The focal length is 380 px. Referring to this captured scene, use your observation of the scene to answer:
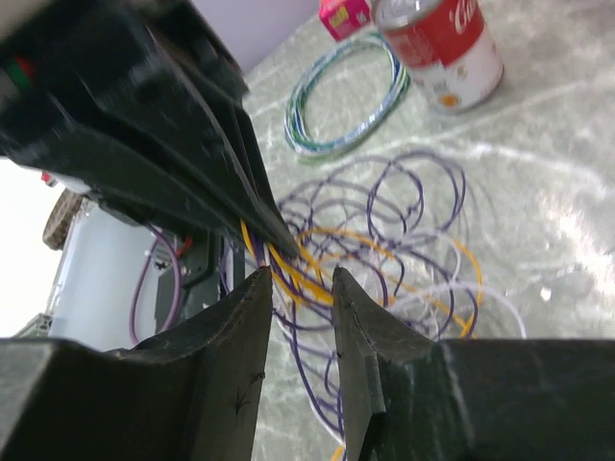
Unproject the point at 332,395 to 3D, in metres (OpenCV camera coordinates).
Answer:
(0.013, 0.126, 0.285)

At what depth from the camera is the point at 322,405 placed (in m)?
0.287

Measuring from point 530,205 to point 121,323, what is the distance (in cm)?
54.0

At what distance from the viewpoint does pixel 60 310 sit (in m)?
0.735

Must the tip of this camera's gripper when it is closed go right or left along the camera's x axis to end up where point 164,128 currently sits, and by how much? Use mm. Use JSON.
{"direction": "left", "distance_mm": 41}

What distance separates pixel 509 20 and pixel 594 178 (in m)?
0.176

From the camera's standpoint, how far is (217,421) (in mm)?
66

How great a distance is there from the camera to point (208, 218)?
156 millimetres

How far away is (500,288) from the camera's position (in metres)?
0.239

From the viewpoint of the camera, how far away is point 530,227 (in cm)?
24.3

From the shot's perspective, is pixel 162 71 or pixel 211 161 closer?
pixel 162 71

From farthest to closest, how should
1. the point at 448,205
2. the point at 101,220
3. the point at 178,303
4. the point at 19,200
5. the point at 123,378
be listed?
the point at 19,200
the point at 101,220
the point at 178,303
the point at 448,205
the point at 123,378

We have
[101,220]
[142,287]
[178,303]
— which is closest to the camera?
[178,303]

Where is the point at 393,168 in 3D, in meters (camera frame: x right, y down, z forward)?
(0.071, -0.054, 0.339)

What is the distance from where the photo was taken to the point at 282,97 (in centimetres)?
52.5

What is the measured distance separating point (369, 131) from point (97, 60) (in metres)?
0.309

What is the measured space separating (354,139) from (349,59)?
14.1 cm

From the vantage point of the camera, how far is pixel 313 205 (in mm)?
388

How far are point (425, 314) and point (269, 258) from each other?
0.463 feet

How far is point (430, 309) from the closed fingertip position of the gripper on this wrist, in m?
0.148

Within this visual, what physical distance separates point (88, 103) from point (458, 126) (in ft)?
0.919

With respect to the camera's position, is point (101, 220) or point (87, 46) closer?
point (87, 46)

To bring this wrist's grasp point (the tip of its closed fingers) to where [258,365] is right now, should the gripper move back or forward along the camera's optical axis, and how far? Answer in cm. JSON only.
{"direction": "back", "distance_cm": 4.2}

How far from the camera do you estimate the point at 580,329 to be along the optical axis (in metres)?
0.204

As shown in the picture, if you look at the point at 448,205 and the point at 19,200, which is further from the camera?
the point at 19,200

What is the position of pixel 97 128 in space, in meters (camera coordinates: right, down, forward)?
(-0.062, -0.029, 0.107)

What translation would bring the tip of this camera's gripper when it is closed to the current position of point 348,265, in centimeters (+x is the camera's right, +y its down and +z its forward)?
(3.4, 1.4, 17.7)
